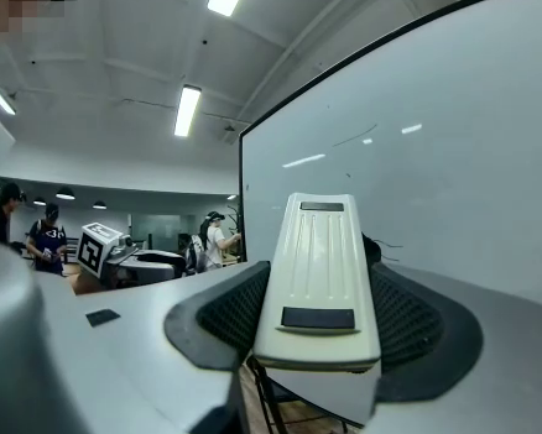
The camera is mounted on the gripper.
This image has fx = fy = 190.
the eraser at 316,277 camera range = 90 mm
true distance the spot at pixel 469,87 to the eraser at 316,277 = 349 mm
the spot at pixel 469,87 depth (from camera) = 133 mm
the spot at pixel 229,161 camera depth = 4731 mm
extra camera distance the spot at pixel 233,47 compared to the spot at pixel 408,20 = 928 mm
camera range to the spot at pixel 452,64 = 142 mm
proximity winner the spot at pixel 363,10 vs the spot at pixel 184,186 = the spot at pixel 363,10
